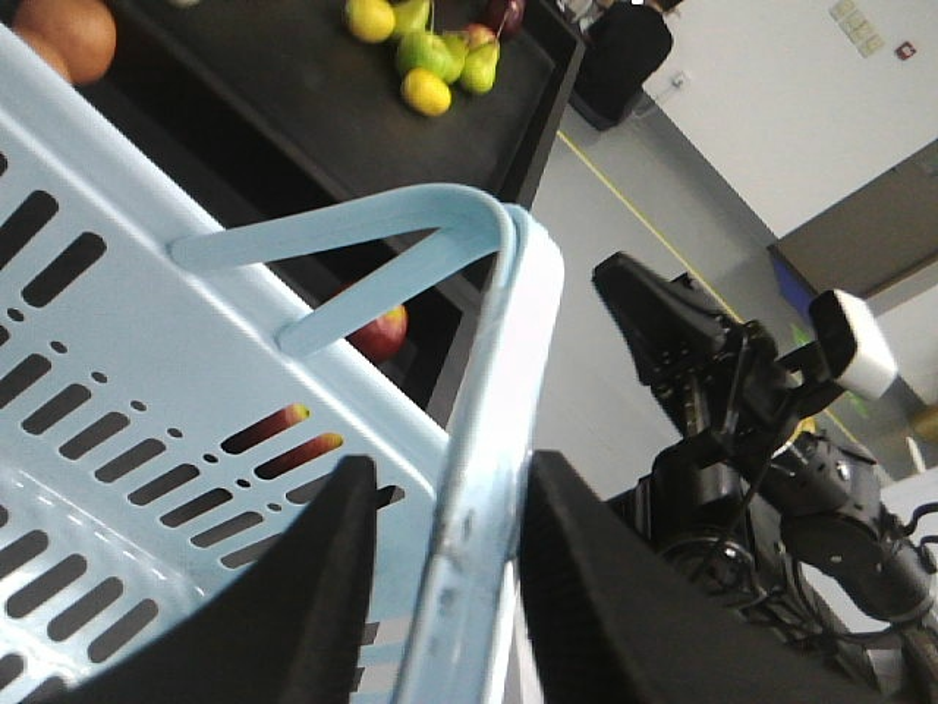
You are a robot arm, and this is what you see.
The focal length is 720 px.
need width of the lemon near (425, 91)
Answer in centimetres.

about 7.3 cm

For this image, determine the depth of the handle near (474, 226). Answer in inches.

about 6.3 in

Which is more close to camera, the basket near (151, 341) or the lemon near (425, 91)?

the basket

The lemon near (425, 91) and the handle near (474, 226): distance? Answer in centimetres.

about 94.2 cm

